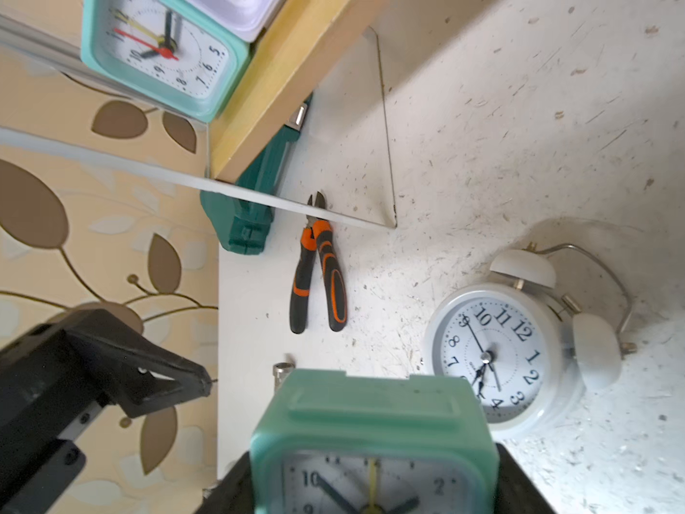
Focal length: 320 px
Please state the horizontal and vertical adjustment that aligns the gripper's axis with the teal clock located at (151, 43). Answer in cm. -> 10.1 cm left / 11.4 cm up
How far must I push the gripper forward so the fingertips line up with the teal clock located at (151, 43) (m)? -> about 0.116 m
